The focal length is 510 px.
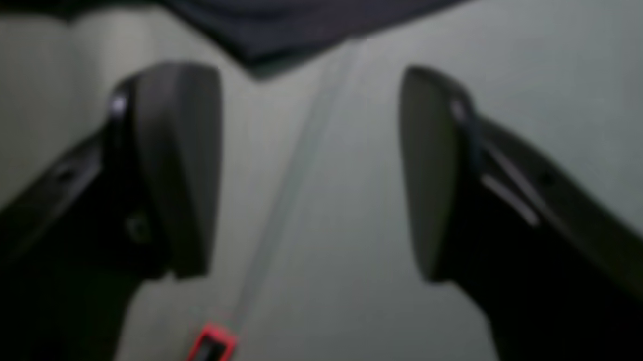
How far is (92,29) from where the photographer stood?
0.31 meters

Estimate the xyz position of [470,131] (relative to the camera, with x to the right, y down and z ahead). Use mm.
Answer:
(24, -8, 84)

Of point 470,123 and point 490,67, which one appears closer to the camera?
point 470,123

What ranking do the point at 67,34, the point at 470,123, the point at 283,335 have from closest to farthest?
the point at 470,123, the point at 283,335, the point at 67,34

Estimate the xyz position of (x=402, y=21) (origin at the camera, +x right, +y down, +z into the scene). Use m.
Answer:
(0.047, -0.092, 0.290)

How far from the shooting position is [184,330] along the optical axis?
25.6cm

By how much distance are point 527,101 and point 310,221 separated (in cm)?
13.1

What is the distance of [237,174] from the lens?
10.78 inches

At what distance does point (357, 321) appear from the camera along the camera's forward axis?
250 mm

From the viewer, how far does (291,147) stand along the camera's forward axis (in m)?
0.28

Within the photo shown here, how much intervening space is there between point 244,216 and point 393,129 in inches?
3.60

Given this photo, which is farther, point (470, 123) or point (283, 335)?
point (283, 335)

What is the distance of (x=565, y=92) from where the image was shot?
0.886ft

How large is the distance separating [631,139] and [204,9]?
9.69 inches

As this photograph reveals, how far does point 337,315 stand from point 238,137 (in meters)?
0.11

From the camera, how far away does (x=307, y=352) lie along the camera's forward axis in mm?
248

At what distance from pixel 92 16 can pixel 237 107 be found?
4.60 inches

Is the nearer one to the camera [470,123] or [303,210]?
[470,123]

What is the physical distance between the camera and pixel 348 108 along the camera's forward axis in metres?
0.28

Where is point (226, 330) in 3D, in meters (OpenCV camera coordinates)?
(-0.047, 0.073, 0.254)

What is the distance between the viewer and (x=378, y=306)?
251mm

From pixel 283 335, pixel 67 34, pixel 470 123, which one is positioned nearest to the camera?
pixel 470 123

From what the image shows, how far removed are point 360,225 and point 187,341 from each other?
0.10 m
